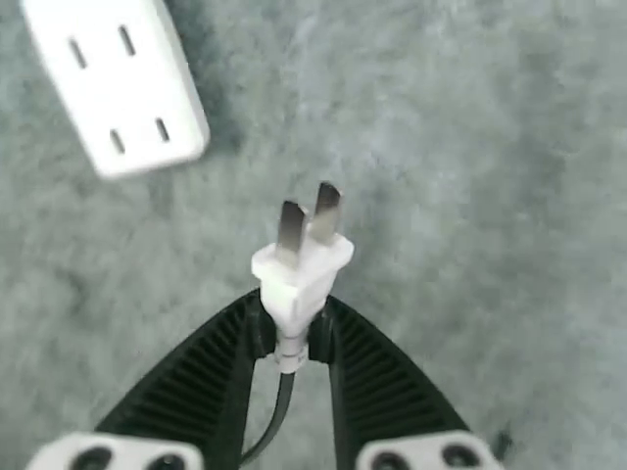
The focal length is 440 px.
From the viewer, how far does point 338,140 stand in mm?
142

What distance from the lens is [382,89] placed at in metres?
0.138

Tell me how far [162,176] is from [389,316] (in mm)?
97

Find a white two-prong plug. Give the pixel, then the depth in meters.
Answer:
[302, 267], 0.111 meters

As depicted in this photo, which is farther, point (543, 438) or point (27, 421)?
point (543, 438)

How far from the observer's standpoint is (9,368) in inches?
6.33

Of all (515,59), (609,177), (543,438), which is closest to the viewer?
(515,59)

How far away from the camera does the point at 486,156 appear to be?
0.495 feet

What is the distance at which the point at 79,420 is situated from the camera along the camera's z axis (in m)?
0.173

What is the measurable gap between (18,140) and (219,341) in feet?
0.294

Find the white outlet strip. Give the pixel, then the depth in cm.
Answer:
(119, 82), 11.0 cm

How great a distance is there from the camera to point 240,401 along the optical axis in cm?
9.5

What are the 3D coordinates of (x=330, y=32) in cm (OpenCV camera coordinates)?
(0.2, -5.9, 13.0)

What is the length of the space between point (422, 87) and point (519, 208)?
2.29 inches

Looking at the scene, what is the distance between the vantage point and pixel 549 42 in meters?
0.139

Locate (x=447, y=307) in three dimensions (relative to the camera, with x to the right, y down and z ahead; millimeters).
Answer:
(48, 28, 173)

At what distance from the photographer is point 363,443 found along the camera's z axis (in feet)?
0.269

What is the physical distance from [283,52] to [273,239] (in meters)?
0.060

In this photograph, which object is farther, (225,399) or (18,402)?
(18,402)
